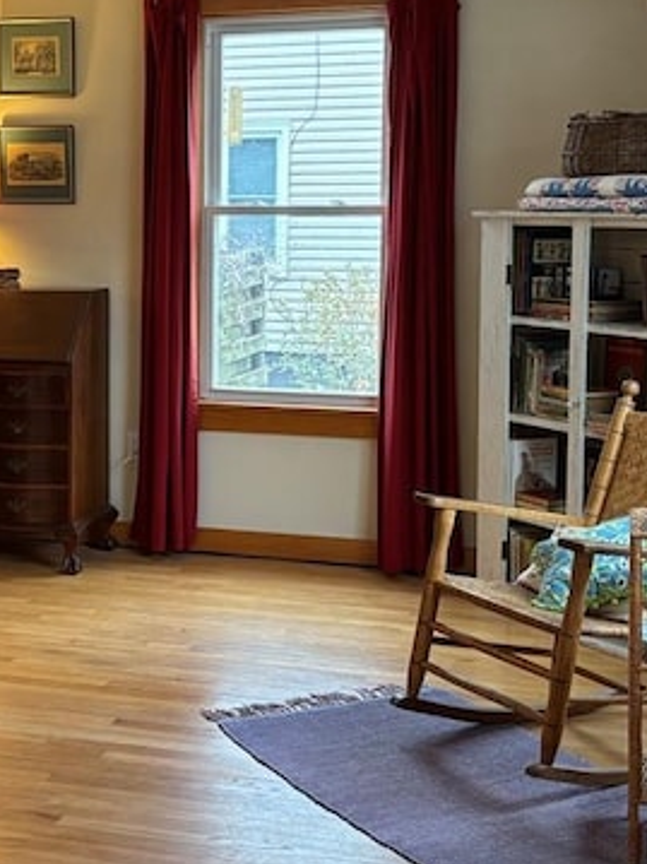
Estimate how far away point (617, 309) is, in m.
4.309
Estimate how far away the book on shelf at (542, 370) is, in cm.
456.2
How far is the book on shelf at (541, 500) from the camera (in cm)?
455.5
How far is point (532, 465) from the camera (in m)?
4.582
